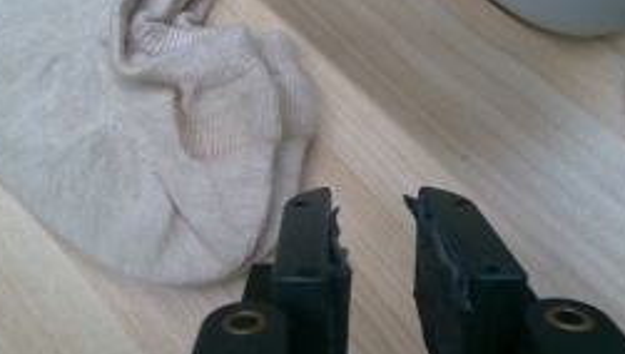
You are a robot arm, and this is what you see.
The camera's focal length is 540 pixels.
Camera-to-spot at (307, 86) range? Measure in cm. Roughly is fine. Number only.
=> 16
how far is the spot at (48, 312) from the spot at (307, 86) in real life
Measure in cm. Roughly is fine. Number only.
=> 10
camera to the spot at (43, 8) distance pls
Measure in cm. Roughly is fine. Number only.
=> 18
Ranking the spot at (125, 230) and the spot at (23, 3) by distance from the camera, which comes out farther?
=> spot at (23, 3)
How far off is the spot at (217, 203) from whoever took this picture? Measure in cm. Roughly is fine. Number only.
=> 15
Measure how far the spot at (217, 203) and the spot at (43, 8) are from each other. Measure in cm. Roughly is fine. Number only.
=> 9
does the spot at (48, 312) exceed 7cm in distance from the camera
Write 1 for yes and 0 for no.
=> 1
